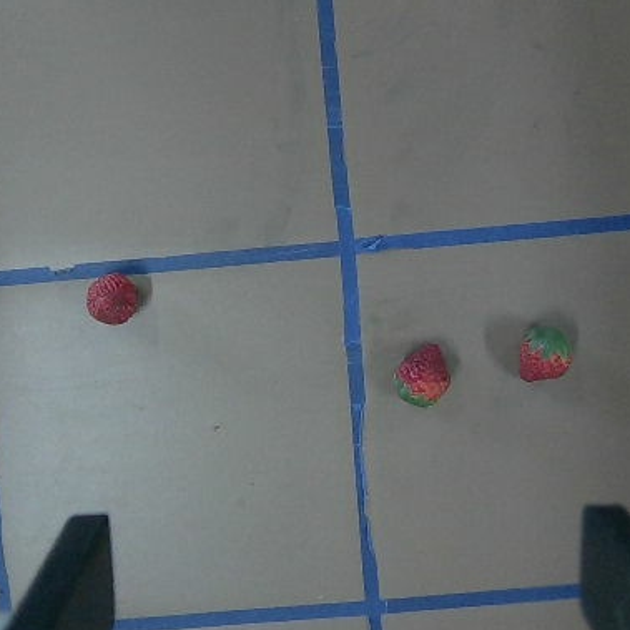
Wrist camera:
The distance separating the strawberry at (544, 348) from the fingertips is 13.4in.
